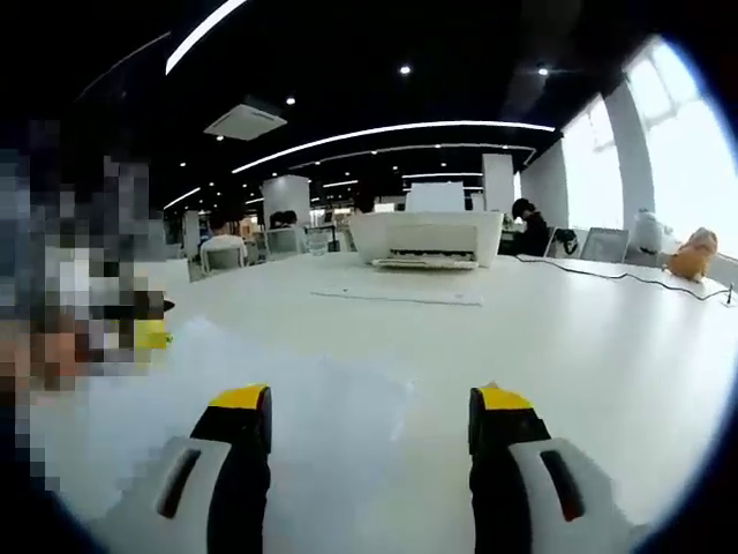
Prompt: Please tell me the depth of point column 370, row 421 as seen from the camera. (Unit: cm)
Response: I'd say 13.1 cm.

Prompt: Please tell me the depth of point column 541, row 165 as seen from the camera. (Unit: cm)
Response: I'd say 389.5 cm.

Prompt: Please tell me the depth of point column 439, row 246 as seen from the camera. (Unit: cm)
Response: I'd say 65.4 cm.

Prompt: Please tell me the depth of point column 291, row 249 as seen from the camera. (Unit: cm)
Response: I'd say 295.6 cm.

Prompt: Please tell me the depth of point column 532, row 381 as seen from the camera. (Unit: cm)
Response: I'd say 14.6 cm.

